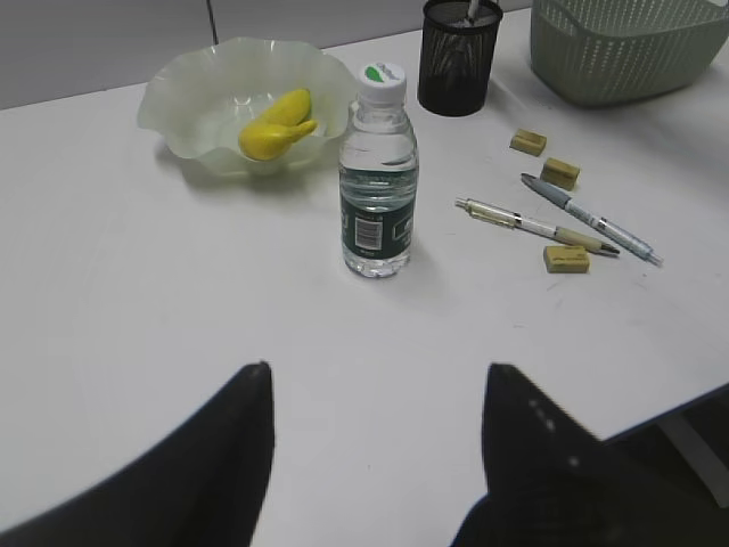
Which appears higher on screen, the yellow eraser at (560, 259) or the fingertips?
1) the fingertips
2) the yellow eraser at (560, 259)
2)
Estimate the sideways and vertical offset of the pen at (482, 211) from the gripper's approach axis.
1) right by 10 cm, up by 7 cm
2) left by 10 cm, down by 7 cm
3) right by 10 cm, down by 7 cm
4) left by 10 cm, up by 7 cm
3)
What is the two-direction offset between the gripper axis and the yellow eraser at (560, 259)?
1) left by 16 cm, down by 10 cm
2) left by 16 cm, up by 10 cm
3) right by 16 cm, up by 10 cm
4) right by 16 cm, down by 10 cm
4)
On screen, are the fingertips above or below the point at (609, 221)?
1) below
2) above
1)
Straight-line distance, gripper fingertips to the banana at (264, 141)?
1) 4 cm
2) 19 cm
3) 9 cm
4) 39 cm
4)
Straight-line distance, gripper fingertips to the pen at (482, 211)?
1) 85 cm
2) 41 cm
2)
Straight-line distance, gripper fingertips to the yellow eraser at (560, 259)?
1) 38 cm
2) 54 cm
1)
